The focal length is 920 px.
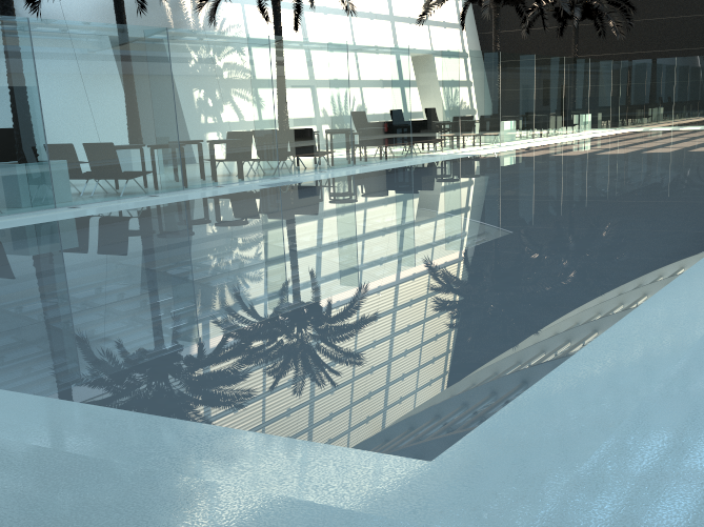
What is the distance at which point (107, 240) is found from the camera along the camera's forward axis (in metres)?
10.5

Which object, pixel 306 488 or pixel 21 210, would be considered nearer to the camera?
pixel 306 488

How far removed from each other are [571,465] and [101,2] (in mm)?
22949

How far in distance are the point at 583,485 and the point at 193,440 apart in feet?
5.29

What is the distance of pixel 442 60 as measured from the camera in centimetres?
2478

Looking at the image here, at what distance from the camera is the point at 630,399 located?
12.9ft

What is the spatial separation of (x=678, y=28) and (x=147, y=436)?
38.7 meters

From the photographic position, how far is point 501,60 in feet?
92.0

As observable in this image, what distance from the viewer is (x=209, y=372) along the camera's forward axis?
15.7 ft

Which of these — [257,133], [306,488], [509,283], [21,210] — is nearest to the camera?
[306,488]

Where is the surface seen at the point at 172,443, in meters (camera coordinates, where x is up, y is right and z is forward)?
(-0.73, -0.73, 3.70)

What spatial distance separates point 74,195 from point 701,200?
356 inches

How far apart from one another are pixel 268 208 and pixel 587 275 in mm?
6833

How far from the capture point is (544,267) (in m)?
7.44

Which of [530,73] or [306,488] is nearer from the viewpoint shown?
[306,488]

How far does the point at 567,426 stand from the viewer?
3646 mm

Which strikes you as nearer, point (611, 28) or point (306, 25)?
point (306, 25)

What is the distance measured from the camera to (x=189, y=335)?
5669mm

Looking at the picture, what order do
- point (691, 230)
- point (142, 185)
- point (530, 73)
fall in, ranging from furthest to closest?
point (530, 73) > point (142, 185) > point (691, 230)

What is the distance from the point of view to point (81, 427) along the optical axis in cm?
395

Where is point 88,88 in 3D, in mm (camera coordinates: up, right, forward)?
(2604, -3991, 14626)

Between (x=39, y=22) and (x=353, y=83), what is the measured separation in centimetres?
853

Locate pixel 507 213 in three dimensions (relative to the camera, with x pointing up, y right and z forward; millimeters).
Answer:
(600, 1896, 11327)
